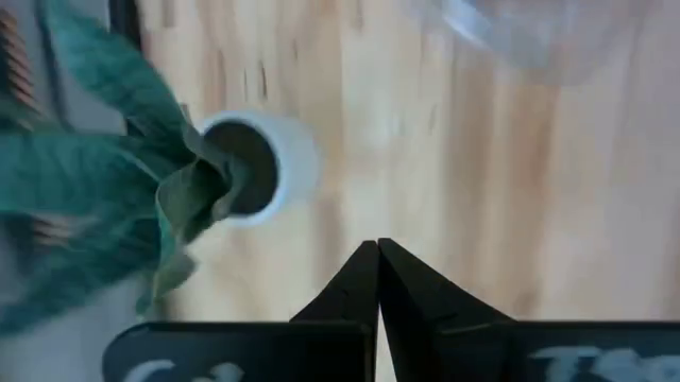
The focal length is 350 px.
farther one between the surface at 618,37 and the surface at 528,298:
The surface at 528,298.
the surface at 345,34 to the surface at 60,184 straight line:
23.7 centimeters.
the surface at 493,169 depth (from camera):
28.5 centimeters.
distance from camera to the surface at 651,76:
24.0 centimeters.
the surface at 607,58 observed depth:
24.5 centimeters.
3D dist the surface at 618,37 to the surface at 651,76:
3.6 centimeters.
